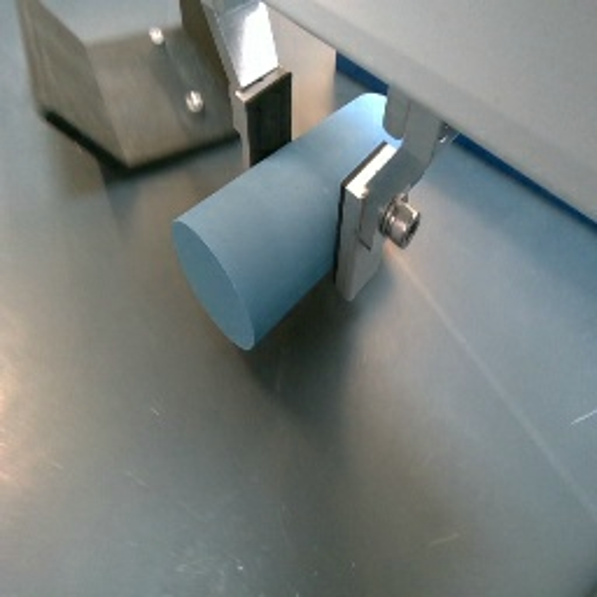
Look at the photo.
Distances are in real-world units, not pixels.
Distance of the spot at pixel <47, 85> relative to the spot at pixel <315, 108>? Tell me briefly.

~148 millimeters

Measure how far the spot at pixel <71, 425> and the spot at pixel <357, 425> are from each other. Tell me briefly.

roughly 99 millimeters

Less than 90 millimeters between the lens and the spot at pixel <47, 85>? (yes/no)

no

depth of the spot at pixel <71, 425>
Answer in a sentence.

I'd estimate 123 millimeters.

So how far away from us is the spot at pixel <315, 108> in this picture? Tell me briefly.

Roughly 237 millimeters.

From the viewpoint of this shot, is the spot at pixel <274, 115> under 100 millimeters away? (yes/no)

no

Estimate depth: the spot at pixel <283, 346>. Tell me briefly.

144 millimeters.

How far from the camera would you say the spot at pixel <348, 399> is? Tell me briefly.

134 millimeters.

